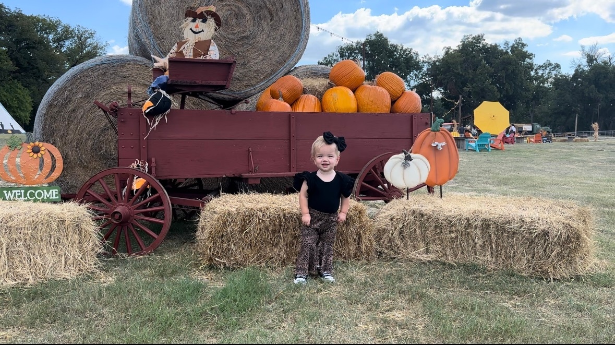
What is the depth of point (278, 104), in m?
4.629
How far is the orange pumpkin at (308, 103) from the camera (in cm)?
485.5
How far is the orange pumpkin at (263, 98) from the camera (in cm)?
500.4
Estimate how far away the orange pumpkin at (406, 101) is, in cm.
509.4
